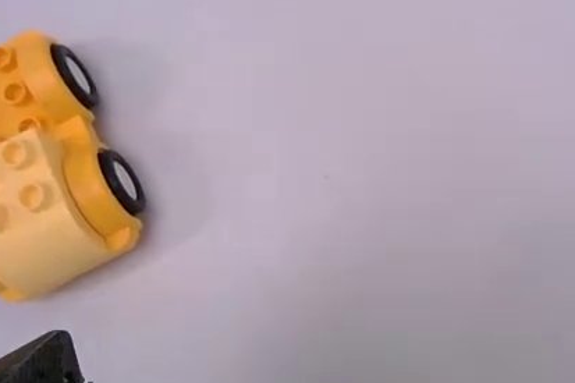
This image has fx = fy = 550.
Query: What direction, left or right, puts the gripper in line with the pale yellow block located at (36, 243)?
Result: left
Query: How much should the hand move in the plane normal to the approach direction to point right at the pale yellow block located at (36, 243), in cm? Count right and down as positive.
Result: [-10.2, 3.0]
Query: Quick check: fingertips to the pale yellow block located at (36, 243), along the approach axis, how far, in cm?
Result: 7.8
